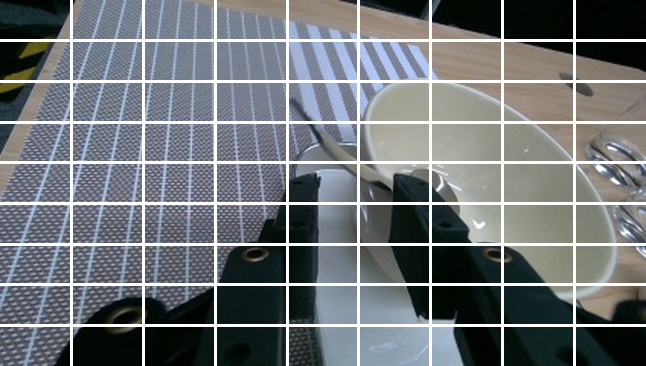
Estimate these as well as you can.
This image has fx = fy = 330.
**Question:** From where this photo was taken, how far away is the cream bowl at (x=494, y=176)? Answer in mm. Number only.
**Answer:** 199

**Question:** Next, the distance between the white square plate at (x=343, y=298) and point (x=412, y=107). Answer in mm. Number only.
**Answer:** 107

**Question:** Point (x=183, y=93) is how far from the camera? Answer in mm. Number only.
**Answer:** 214

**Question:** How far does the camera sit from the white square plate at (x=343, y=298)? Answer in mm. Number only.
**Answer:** 162

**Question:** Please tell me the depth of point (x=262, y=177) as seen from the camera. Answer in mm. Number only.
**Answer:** 193

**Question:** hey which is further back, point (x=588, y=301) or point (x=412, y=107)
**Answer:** point (x=588, y=301)

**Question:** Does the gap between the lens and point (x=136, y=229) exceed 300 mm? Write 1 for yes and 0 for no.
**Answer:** 0

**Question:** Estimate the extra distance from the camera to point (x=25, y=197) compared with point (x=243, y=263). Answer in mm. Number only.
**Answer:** 82

